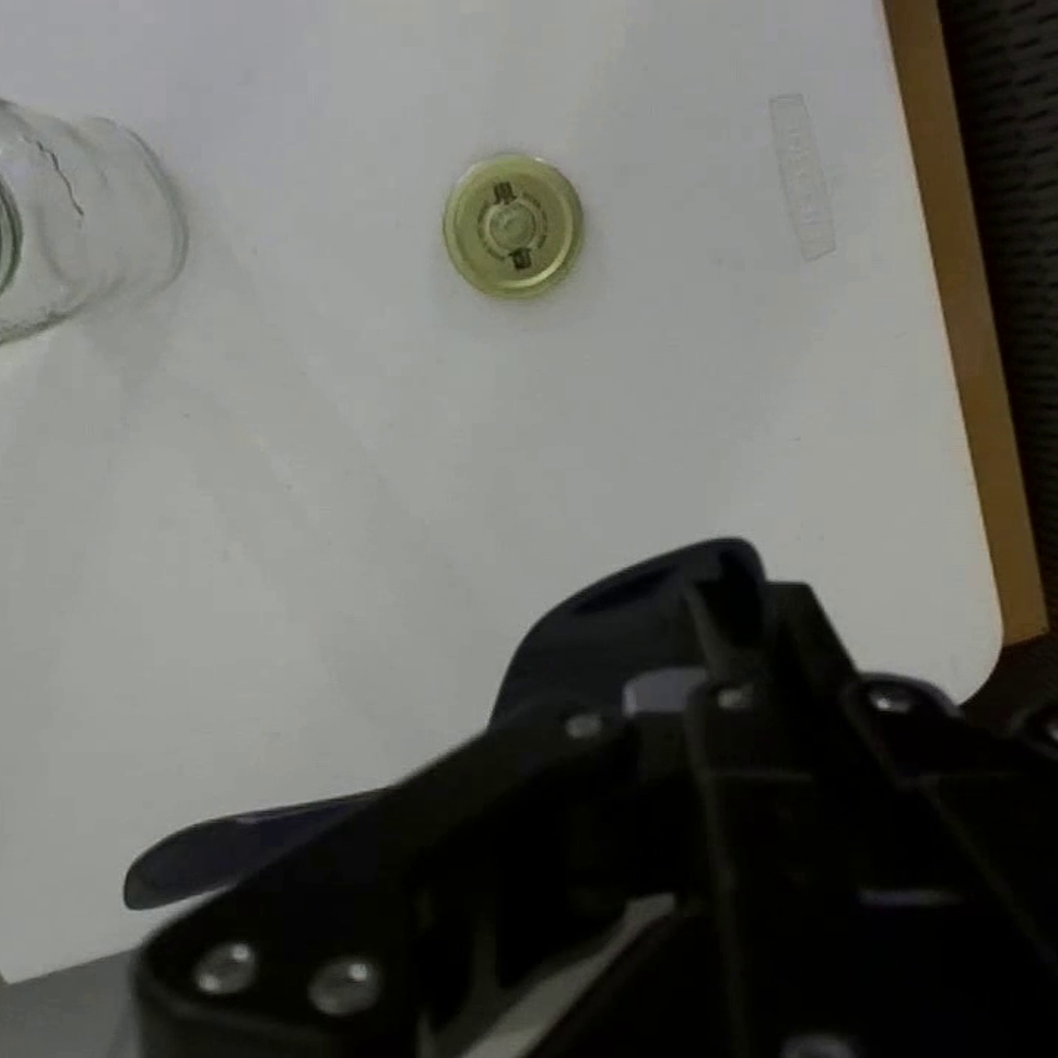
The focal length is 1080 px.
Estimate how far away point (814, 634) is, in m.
0.150
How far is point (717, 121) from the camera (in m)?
0.516
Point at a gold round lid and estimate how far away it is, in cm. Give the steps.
Location: (510, 225)
Edge pixels: (513, 155), (513, 297)
Apparent span = 297 − 155 = 142 px
True span ≈ 6.6 cm
Distance from the camera = focal length × true span / apparent span = 1080 × 6.6 / 142 = 50.2 cm
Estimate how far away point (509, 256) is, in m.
0.523
